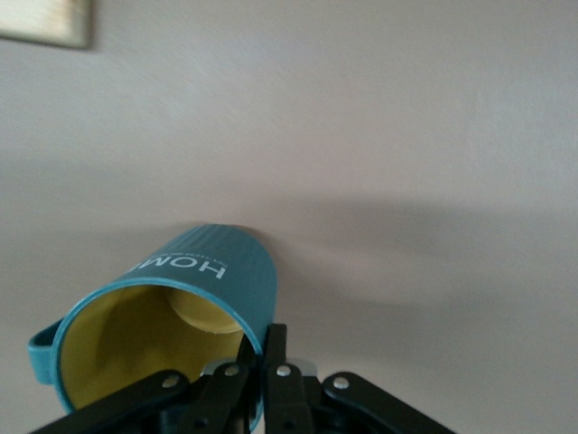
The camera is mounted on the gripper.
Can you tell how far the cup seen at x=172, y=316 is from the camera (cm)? roughly 22.6 centimeters
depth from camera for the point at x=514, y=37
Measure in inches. roughly 8.1 inches
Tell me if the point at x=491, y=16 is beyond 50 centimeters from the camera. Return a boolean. false
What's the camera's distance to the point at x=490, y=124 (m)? roughly 0.217 meters
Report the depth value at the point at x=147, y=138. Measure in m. roughly 0.219 meters
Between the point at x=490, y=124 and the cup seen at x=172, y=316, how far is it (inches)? roughly 9.3 inches
